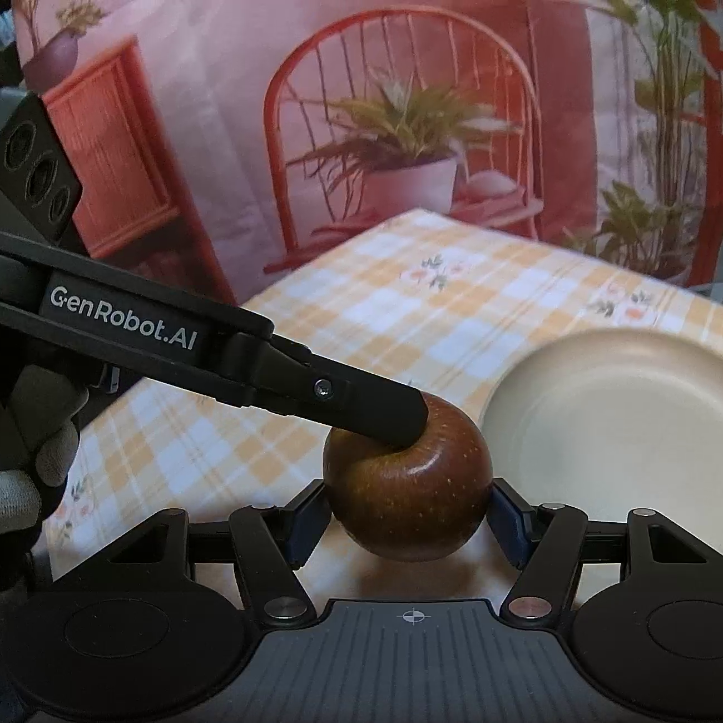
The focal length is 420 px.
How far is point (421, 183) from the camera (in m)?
0.569
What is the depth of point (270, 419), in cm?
29.7
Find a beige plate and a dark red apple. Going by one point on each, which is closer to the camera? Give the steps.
Beige plate: at (608, 422), depth ≈ 23.1 cm
Dark red apple: at (414, 503), depth ≈ 11.5 cm
Compare the depths: 11.5 < 23.1
Closer: dark red apple
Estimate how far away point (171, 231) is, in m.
0.521
